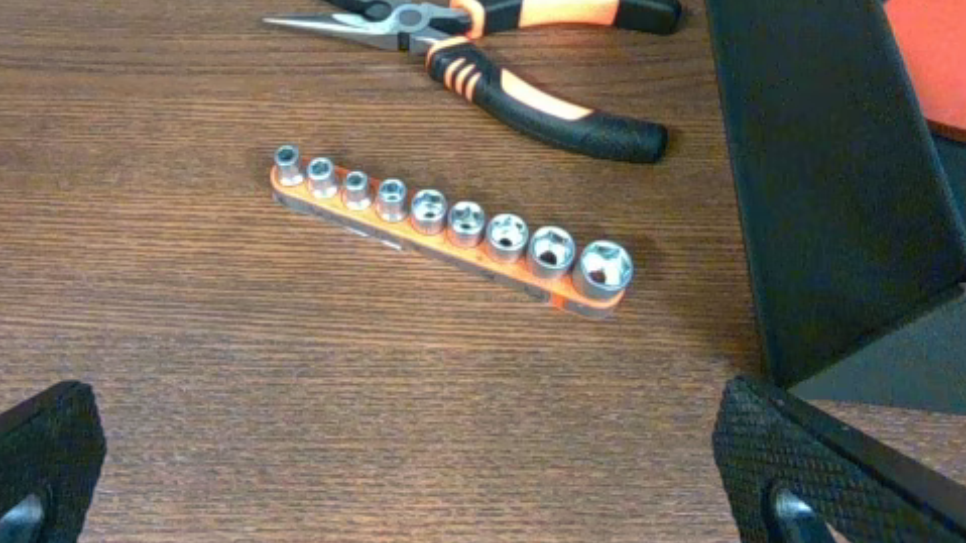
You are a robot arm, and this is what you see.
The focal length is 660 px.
[request] I want to touch the pliers. How should I move, in my own frame, in meters?
[reply] left by 0.006 m, then up by 0.014 m, then forward by 0.191 m
[request] Is the gripper to the left of the box at (902, 219) in the image?
[reply] yes
[request] From this vantage point, how far off is the box at (902, 219), in meters?
[reply] roughly 0.140 m
